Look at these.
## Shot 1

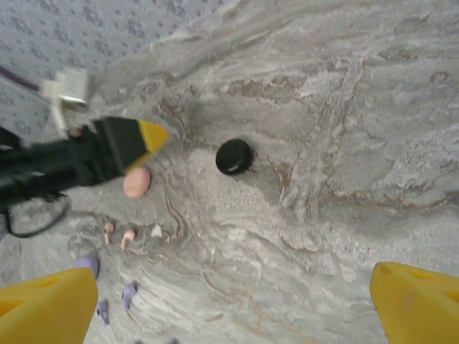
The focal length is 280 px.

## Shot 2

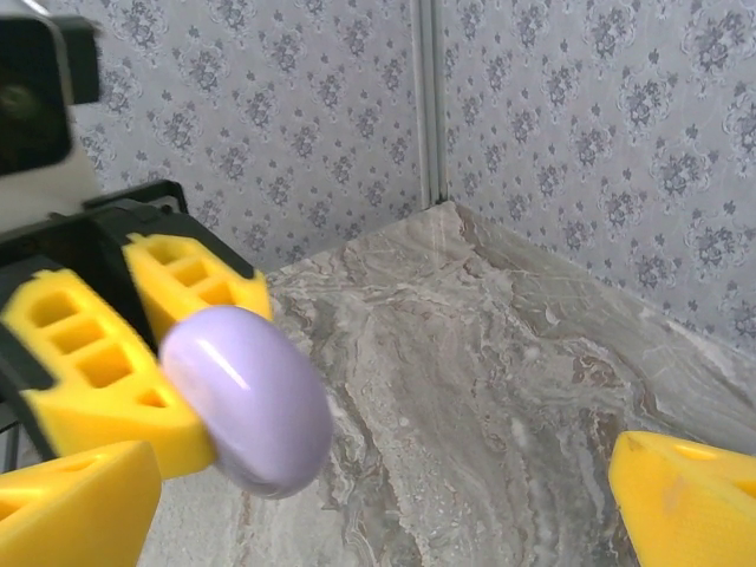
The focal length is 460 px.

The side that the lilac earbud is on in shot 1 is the left.
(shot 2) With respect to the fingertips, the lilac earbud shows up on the left side of the frame.
